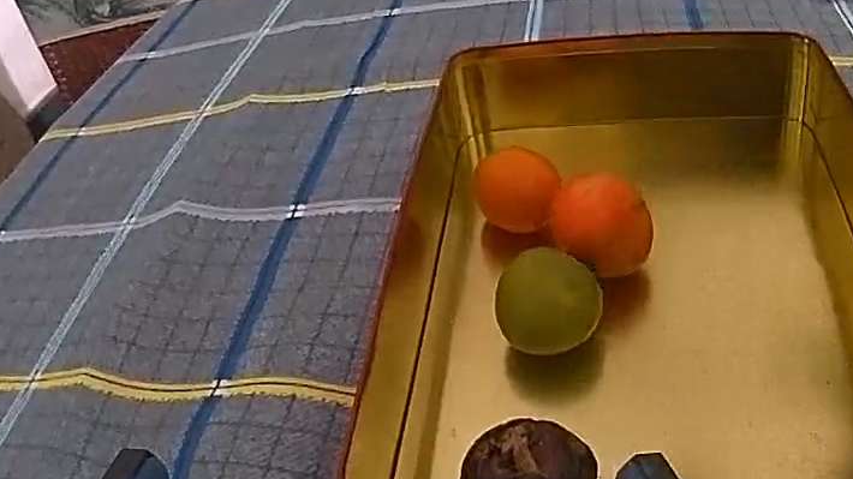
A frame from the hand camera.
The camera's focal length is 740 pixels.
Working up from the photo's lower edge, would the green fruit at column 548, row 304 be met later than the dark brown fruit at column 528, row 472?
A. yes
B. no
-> A. yes
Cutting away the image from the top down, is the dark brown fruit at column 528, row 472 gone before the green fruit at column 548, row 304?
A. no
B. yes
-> A. no
